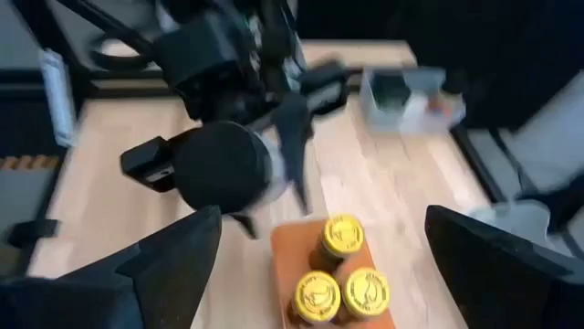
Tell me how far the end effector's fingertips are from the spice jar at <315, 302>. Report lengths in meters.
0.224 m
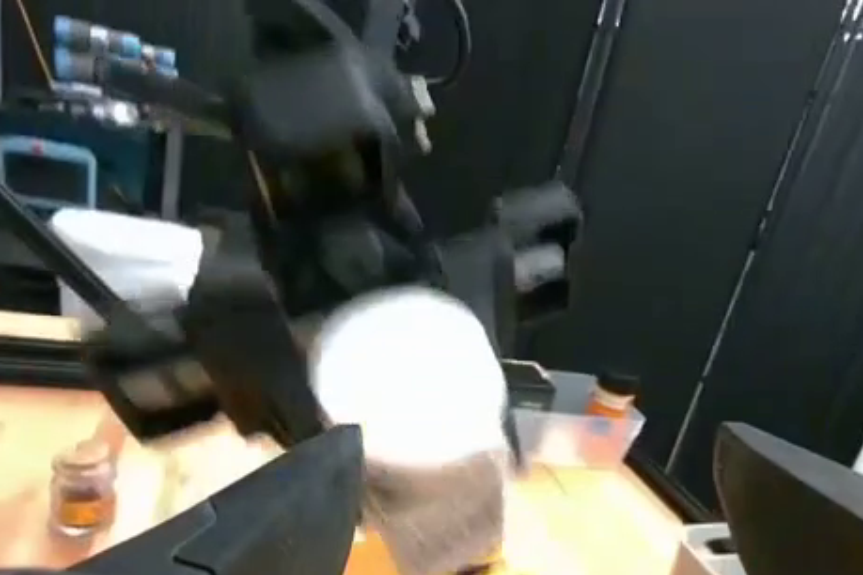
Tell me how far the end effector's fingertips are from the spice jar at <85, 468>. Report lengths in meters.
0.422 m
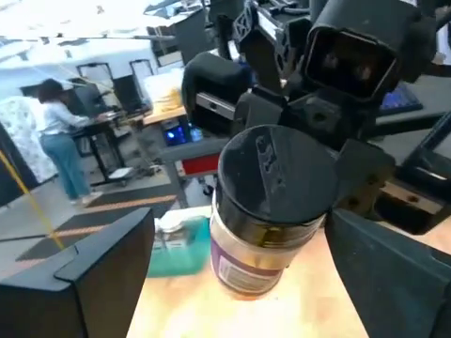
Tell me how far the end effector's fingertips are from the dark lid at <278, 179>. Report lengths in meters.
0.021 m
